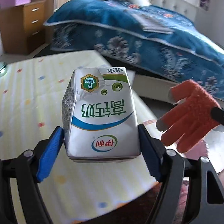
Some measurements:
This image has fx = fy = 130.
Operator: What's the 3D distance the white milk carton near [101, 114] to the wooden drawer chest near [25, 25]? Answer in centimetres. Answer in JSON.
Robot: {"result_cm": 138.2}
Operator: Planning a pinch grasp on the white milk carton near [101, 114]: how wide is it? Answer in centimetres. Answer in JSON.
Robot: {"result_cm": 7.0}
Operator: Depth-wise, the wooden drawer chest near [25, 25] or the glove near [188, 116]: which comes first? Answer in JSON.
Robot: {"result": "glove"}
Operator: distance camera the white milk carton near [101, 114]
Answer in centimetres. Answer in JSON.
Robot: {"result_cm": 11.5}
